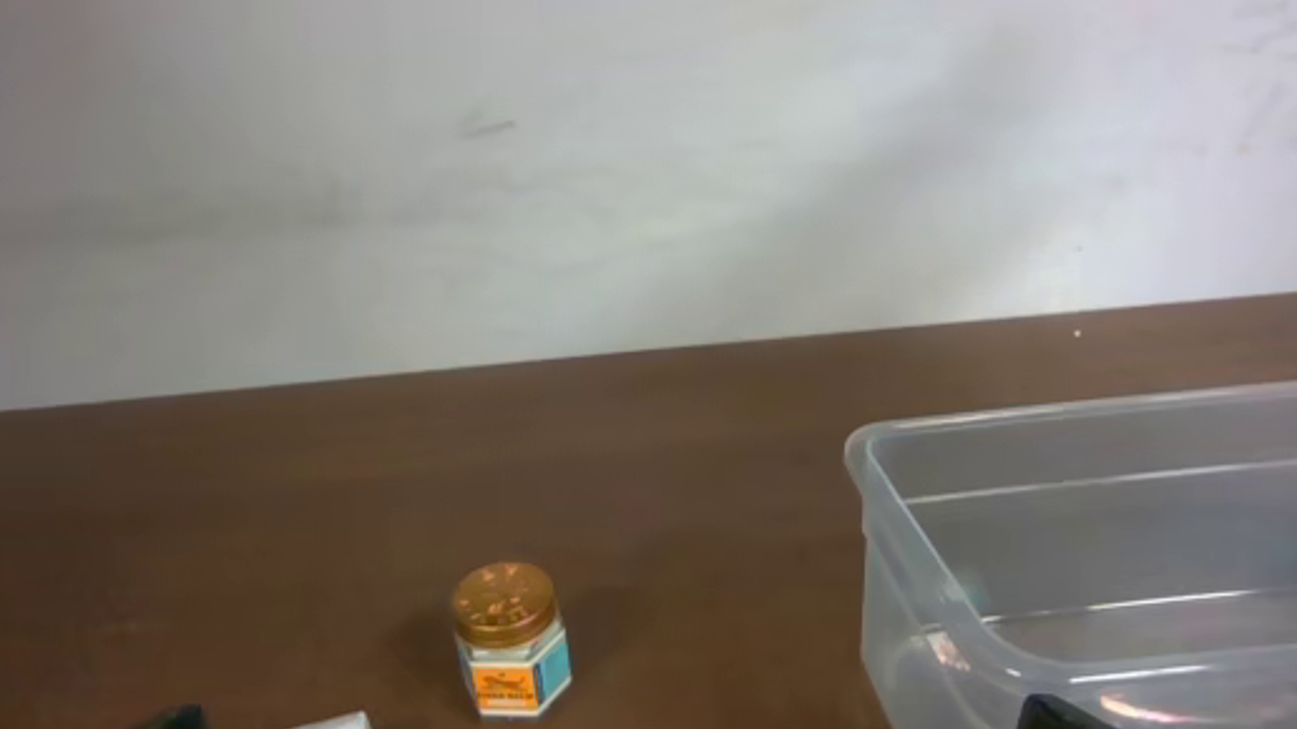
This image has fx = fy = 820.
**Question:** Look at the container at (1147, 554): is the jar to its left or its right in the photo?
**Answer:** left

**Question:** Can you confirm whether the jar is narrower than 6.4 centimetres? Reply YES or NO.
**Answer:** YES.

